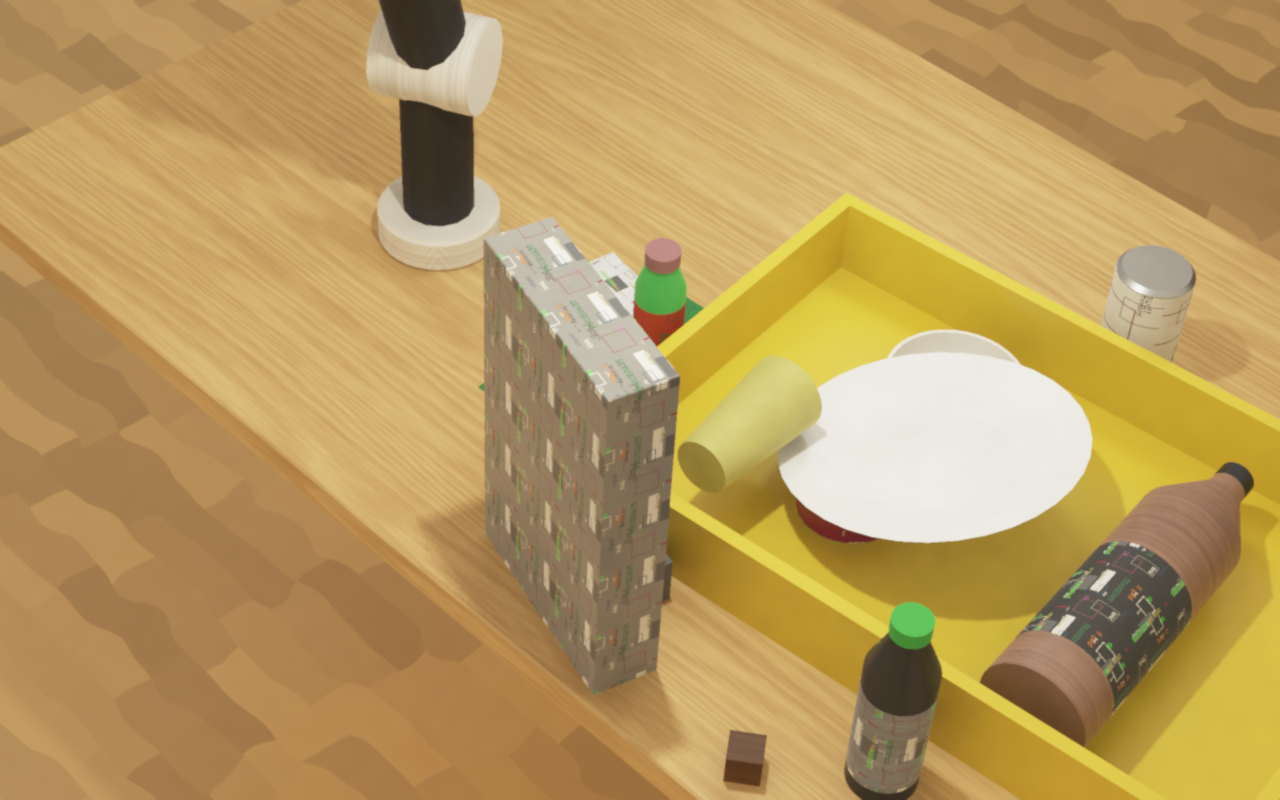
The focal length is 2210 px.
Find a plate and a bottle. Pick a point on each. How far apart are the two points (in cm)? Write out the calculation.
Plate: at (938, 448), depth ≈ 176.3 cm
Bottle: at (1124, 605), depth ≈ 161.2 cm
Gap across the image ≈ 16.0 cm
Depth gap = 176.3 - 161.2 = 15.1 cm
Distance = √(gap across the image² + depth gap²) = √(16.0² + 15.1²) = 22.0 cm
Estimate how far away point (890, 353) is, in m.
1.868
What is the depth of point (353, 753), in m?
2.364
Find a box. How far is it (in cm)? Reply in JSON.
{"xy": [576, 451], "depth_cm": 150.9}
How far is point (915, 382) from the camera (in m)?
1.829
